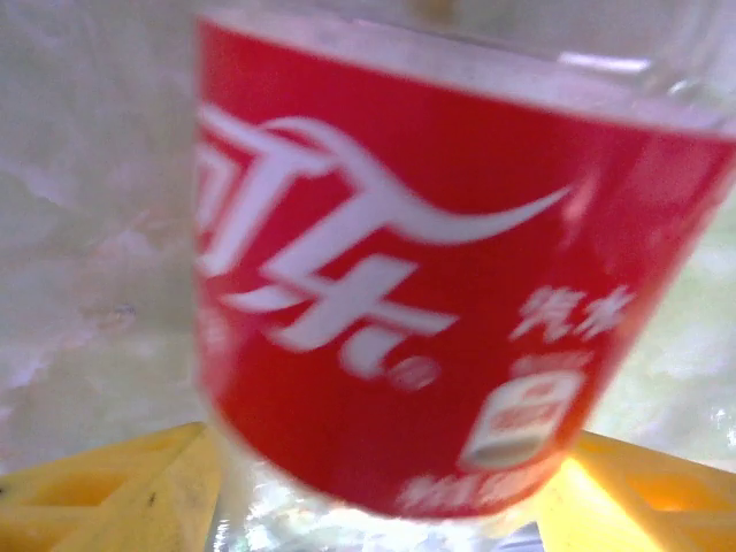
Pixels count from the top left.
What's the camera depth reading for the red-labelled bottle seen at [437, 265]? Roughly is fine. The depth is 70 millimeters.
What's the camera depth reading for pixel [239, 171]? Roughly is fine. The depth is 76 millimeters.
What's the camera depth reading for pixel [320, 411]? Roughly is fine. The depth is 81 millimeters.
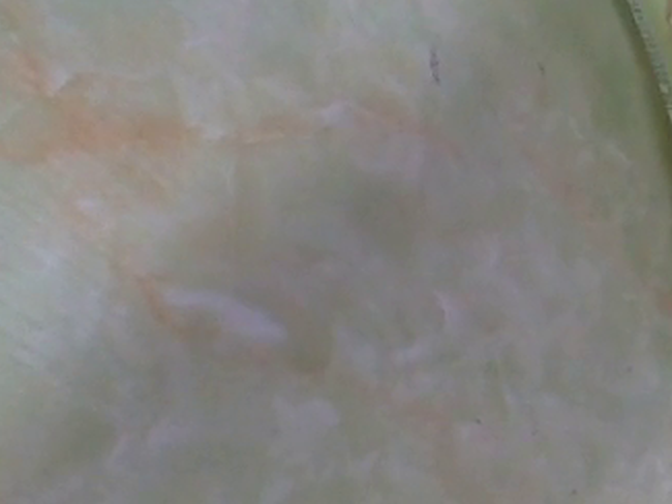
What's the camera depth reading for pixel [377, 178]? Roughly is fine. The depth is 200 millimeters.
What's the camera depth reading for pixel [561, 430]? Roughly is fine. The depth is 240 millimeters.
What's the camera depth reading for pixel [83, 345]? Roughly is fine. The depth is 156 millimeters.
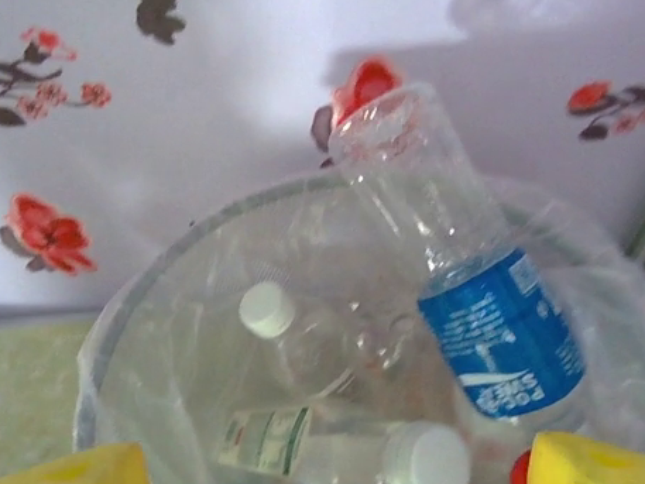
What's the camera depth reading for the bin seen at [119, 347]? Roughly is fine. The depth is 273 millimeters.
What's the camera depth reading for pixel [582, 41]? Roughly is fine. The depth is 395 millimeters.
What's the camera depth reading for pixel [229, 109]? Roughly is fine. The depth is 431 millimeters.
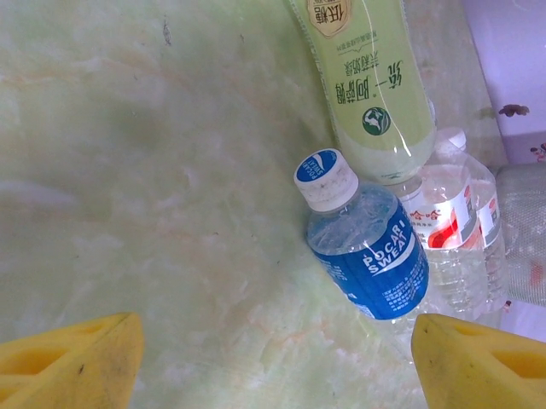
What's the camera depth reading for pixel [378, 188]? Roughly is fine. The depth is 197 millimeters.
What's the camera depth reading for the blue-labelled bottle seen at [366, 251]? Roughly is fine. The depth is 184 millimeters.
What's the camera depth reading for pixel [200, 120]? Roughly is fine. The depth is 162 millimeters.
